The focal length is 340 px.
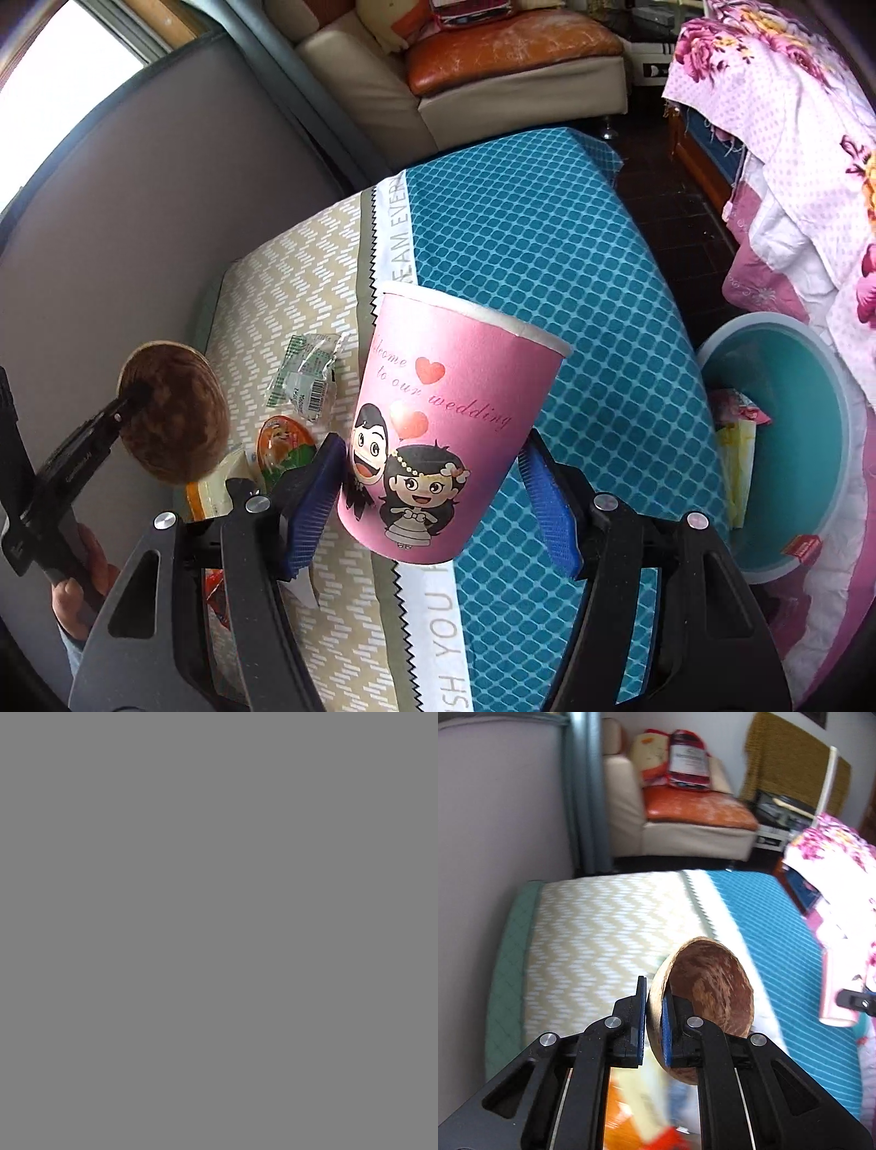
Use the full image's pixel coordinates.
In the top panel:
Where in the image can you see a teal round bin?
[788, 465]

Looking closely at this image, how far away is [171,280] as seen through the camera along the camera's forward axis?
453mm

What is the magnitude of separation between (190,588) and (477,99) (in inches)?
40.78

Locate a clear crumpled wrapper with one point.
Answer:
(307, 374)

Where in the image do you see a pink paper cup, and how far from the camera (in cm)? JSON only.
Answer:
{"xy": [455, 428], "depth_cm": 8.8}

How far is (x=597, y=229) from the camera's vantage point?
0.231 meters

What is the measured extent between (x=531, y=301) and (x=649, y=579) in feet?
0.674

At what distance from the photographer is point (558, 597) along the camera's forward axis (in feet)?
0.502

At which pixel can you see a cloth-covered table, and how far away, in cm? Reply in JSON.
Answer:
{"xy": [547, 229], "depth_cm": 25.0}

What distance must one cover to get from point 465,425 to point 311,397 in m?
0.196

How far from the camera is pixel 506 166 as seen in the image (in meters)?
0.297

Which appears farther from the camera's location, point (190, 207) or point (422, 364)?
point (190, 207)

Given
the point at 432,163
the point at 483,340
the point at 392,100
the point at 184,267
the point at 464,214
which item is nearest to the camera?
the point at 483,340

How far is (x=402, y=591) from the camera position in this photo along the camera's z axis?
189mm

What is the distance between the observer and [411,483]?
0.092 meters

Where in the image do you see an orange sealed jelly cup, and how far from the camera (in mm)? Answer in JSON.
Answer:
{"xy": [284, 445], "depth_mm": 241}

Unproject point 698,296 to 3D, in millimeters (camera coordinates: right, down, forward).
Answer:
(637, -134, 612)

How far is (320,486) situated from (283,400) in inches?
8.22

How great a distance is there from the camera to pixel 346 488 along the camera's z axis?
10.6cm

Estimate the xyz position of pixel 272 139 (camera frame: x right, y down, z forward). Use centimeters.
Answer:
(-45.2, -60.6, 73.5)

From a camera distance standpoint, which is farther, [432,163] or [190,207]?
[190,207]

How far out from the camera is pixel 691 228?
0.658 metres
